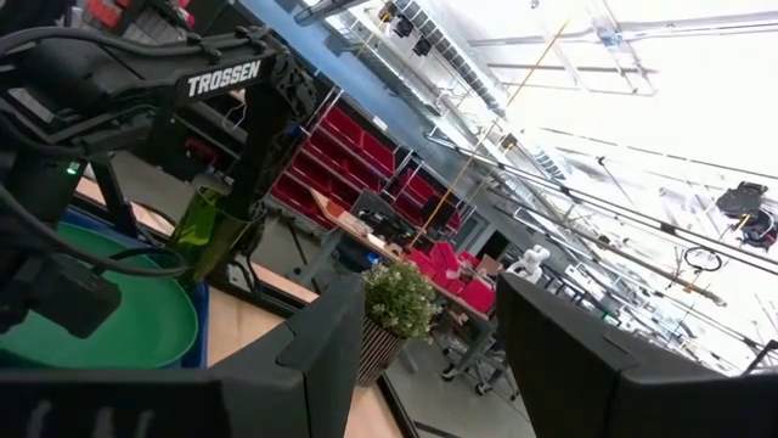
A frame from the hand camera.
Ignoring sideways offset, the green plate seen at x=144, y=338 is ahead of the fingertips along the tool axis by 0.263 m.
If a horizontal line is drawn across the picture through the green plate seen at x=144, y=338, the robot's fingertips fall above it.
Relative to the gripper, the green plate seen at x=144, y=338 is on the left.
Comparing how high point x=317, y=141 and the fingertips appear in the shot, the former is higher.
